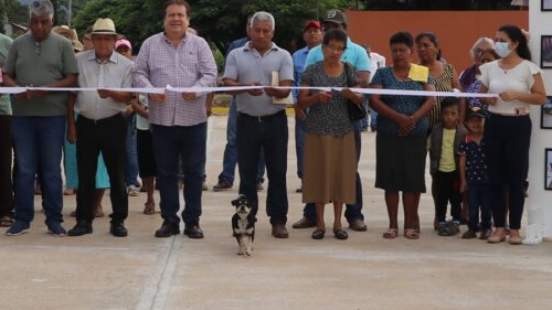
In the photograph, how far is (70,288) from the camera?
22.6 feet

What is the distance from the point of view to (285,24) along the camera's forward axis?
150ft

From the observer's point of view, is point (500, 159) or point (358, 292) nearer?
point (358, 292)

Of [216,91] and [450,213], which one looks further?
[450,213]

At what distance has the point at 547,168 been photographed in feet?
29.5

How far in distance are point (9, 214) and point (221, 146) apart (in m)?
10.2

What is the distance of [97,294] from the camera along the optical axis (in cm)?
676

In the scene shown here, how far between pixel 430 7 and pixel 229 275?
53552mm

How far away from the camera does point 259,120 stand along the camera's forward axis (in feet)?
29.5

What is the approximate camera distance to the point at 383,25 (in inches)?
1517

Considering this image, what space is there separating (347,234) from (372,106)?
48.9 inches

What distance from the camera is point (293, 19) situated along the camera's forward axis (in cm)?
4506

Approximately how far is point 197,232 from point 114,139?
103cm

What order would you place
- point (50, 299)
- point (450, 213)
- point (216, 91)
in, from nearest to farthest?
point (50, 299)
point (216, 91)
point (450, 213)

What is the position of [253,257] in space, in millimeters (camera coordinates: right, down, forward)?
(-174, 764, 8164)

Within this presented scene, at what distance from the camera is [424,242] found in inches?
360

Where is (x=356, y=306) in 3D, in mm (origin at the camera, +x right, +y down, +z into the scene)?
(464, 889, 6563)

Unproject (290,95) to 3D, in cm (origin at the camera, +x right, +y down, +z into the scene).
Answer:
(12, -50, 903)

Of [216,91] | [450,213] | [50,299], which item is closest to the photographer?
[50,299]

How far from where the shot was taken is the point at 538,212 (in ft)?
29.8

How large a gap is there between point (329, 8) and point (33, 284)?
3903cm

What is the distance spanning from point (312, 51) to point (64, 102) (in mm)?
2660
